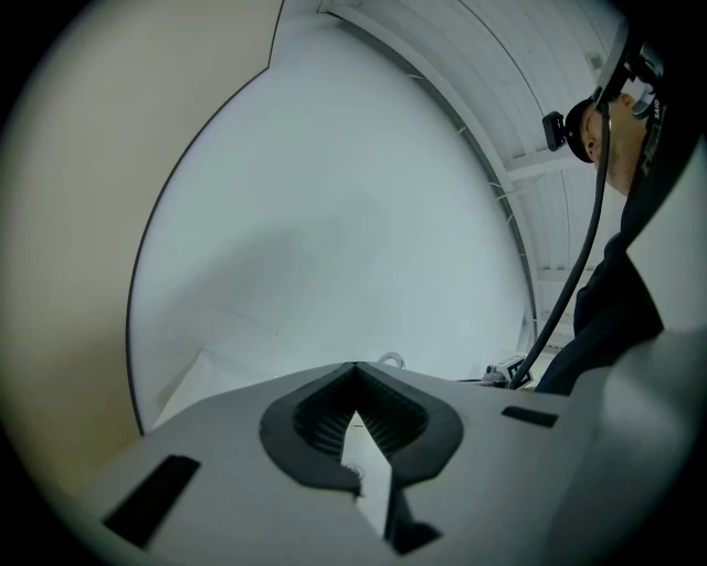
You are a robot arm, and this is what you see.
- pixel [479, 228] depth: 1070 millimeters
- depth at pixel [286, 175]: 455 millimeters
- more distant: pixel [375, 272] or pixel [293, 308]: pixel [375, 272]
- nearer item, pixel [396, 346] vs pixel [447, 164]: pixel [396, 346]
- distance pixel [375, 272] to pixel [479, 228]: 1053 millimeters
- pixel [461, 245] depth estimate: 918 millimeters
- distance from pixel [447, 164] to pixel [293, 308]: 1223 millimeters
